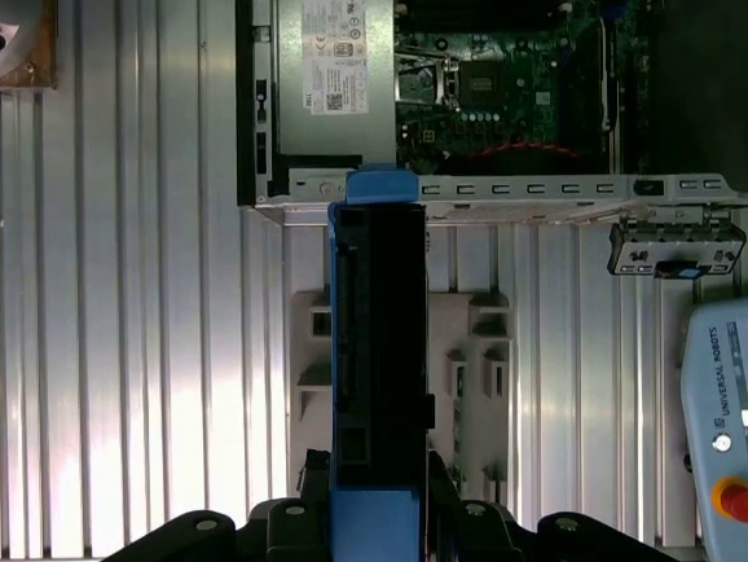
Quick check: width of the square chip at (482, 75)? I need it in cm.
Around 4.0 cm, I'd say.
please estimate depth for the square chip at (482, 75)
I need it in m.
The depth is 0.470 m.
